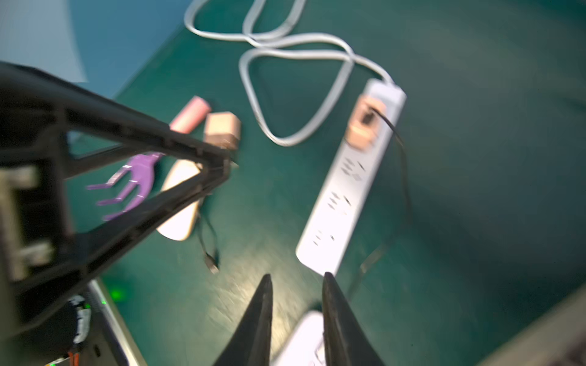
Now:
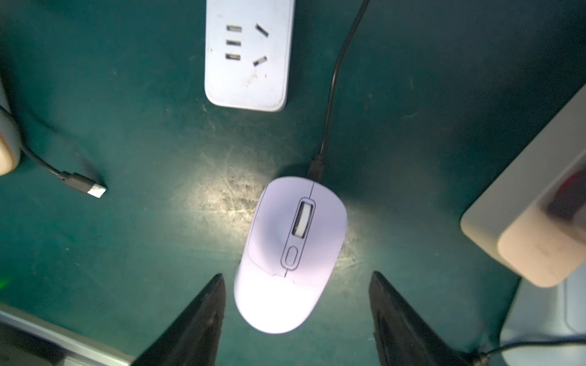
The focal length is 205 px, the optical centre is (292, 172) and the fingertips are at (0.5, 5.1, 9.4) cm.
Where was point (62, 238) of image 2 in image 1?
[177, 286]
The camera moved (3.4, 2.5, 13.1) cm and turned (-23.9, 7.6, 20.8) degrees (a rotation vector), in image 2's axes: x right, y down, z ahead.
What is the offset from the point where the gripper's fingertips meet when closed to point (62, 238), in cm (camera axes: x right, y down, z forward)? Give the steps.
Same point in image 1: (177, 286)
Lens distortion: small
Corrected for the turn = (177, 286) rotated by (23.9, -7.6, -20.8) degrees = (192, 229)
Parallax in x = 192 − 62 = 130 px
Pixels from centre = 192 − 292 = -100 px
Depth = (focal length × move right − pixels from centre × move ahead) / parallax = (205 × 3.4 − (-100) × 13.1) / 130 = (697 − (-1310)) / 130 = 2007 / 130 = 15.4 cm
Right of the camera ≈ -17.3 cm
Down from the camera ≈ 4.7 cm
Offset = (right, down, depth) − fingertips = (-17.3, 4.7, 15.4) − (0.5, 5.1, 9.4) = (-17.8, -0.4, 6.0) cm
Would the fingertips close on that exact spot? no
